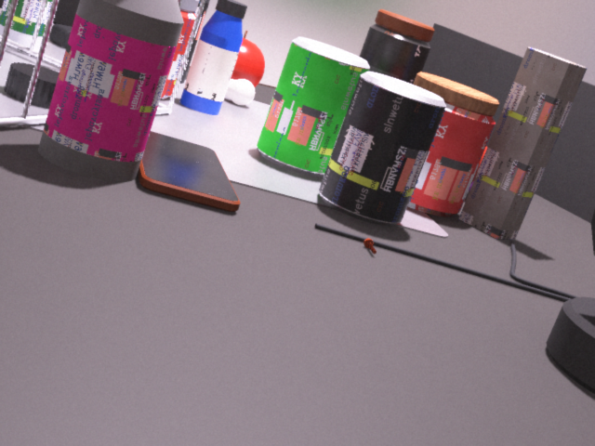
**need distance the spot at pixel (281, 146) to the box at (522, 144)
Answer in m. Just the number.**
0.218

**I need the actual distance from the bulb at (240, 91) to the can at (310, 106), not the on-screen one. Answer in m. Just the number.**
0.248

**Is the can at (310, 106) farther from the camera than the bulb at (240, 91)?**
no

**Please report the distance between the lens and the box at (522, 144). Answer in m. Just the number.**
0.910

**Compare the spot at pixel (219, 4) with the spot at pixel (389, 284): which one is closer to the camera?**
spot at pixel (389, 284)

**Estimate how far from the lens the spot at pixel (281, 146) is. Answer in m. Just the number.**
0.896

